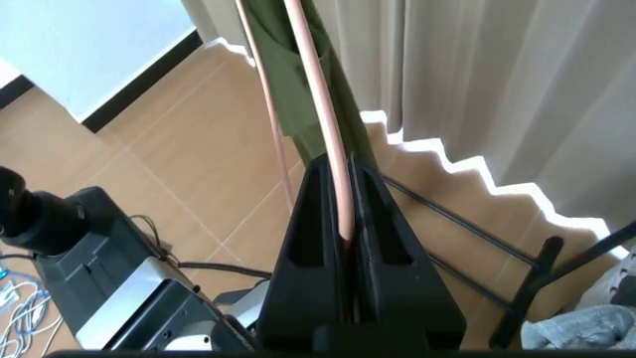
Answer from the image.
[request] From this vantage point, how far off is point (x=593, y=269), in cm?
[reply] Close to 90.2 centimetres.
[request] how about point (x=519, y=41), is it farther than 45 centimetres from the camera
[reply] yes
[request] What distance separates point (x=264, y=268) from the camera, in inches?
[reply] About 45.2 inches from the camera.
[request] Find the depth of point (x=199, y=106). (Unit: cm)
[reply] Close to 155.4 centimetres.
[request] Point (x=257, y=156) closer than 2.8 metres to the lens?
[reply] yes
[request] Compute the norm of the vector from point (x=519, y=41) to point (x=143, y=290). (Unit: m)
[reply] ~0.842 metres
